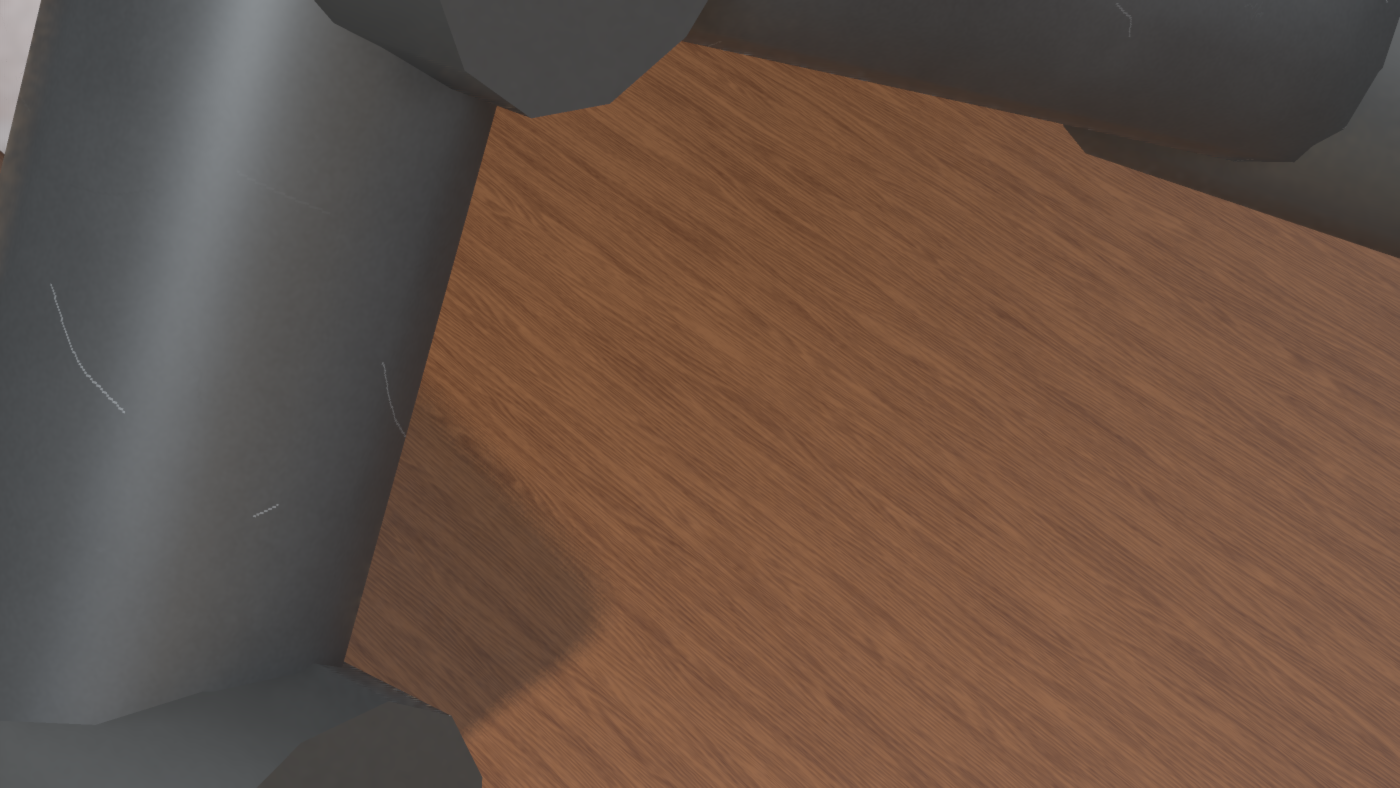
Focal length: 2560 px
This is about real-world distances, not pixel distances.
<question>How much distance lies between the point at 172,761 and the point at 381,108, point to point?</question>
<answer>84 mm.</answer>
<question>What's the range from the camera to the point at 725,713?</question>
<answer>1807 mm.</answer>
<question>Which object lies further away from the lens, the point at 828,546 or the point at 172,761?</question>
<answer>The point at 828,546.</answer>
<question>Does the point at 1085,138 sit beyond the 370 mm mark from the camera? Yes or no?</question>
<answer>Yes.</answer>
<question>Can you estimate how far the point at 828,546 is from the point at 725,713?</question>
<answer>182 mm.</answer>
